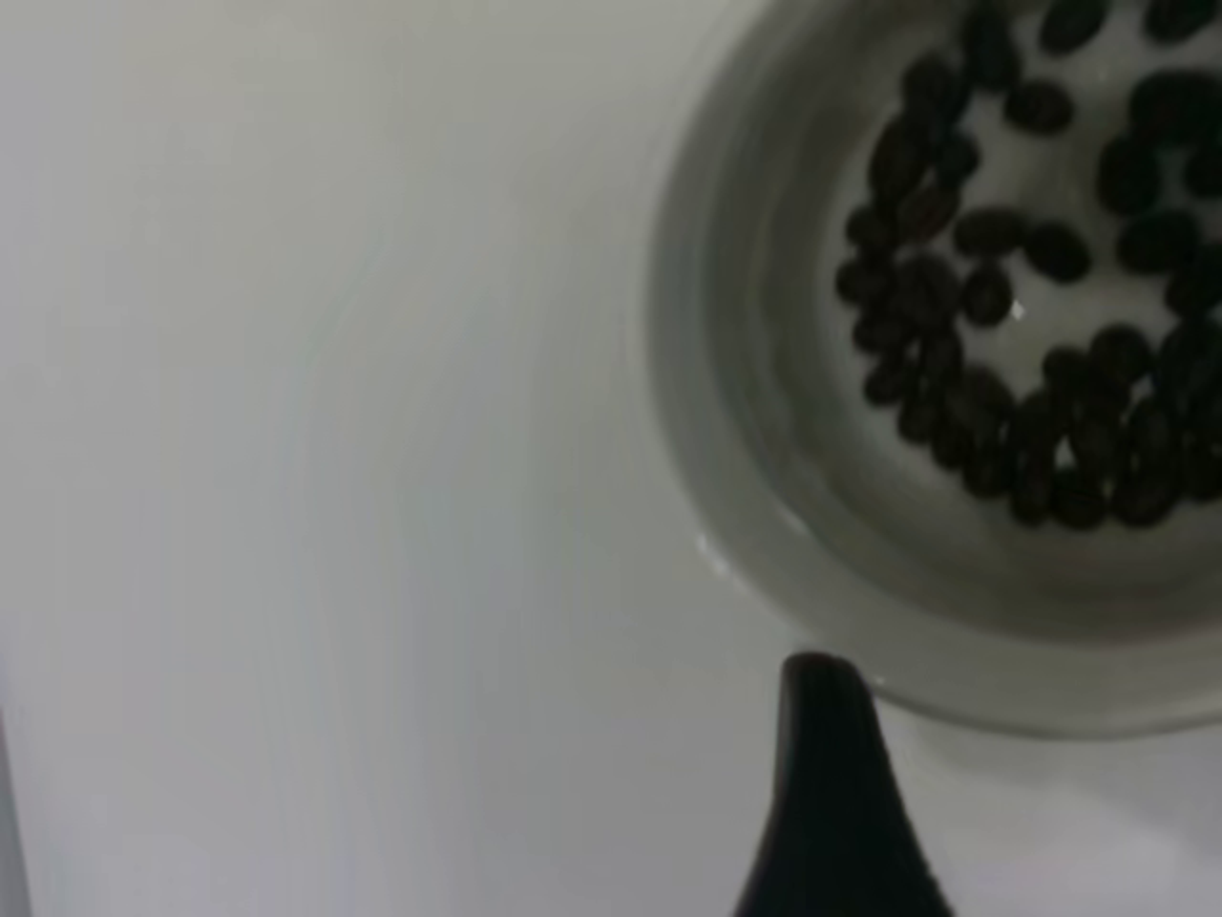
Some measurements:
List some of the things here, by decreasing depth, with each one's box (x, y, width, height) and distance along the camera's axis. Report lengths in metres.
1. dark coffee bean: [863, 355, 55, 52], 0.208 m
2. dark coffee bean: [897, 394, 44, 51], 0.208 m
3. dark coffee bean: [869, 118, 61, 86], 0.202 m
4. dark coffee bean: [895, 183, 65, 62], 0.201 m
5. dark coffee bean: [1052, 468, 55, 63], 0.199 m
6. dark coffee bean: [962, 262, 52, 65], 0.199 m
7. dark coffee bean: [934, 132, 47, 57], 0.198 m
8. dark coffee bean: [953, 206, 74, 52], 0.197 m
9. dark coffee bean: [1111, 466, 71, 61], 0.194 m
10. dark coffee bean: [1023, 222, 69, 63], 0.193 m
11. dark coffee bean: [962, 4, 60, 90], 0.192 m
12. dark coffee bean: [1004, 80, 71, 56], 0.190 m
13. dark coffee bean: [1096, 138, 65, 78], 0.186 m
14. dark coffee bean: [1130, 71, 92, 76], 0.181 m

